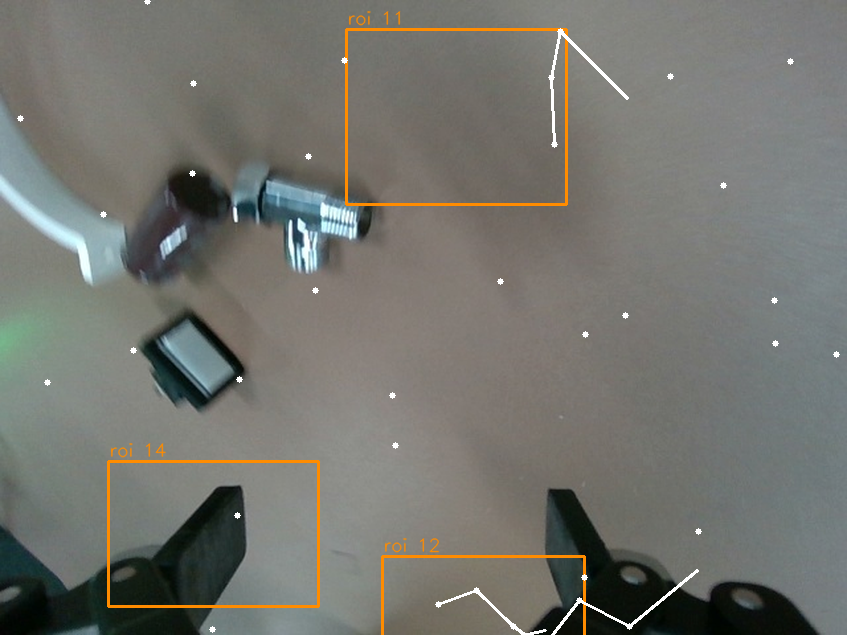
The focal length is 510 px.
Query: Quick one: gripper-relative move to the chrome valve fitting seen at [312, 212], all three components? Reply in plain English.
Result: That's 3.7cm left, 10.3cm up and 5.5cm forward.
